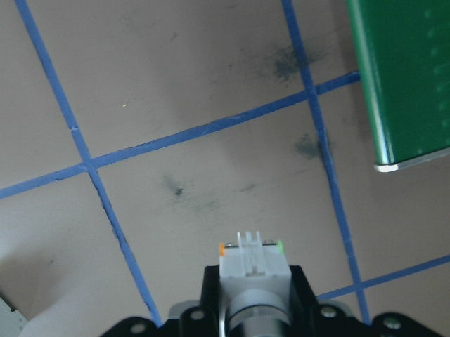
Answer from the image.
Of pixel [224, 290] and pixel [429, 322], pixel [224, 290] is higher.
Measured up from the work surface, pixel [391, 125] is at 71 millimetres.
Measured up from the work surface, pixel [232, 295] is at 221 millimetres.
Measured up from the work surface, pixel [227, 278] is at 220 millimetres.
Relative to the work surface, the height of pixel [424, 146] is 71 millimetres.
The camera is 342 millimetres above the work surface.
